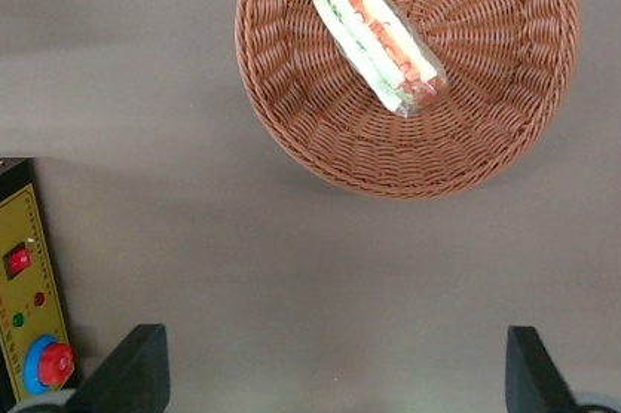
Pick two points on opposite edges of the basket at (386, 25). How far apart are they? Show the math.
True size: about 28.8 cm
Edge pixels: (236, 25), (578, 25)
Size in pixels = 578 - 236 = 342 px
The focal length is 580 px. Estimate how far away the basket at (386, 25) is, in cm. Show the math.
Distance = focal length * true size / size in pixels = 580 * 28.8 / 342 = 48.8 cm
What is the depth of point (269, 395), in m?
0.680
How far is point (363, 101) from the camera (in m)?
0.552
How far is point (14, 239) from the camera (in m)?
0.552
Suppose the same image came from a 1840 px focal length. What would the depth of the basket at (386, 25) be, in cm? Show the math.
Distance = focal length * true size / size in pixels = 1840 * 28.8 / 342 = 154.9 cm
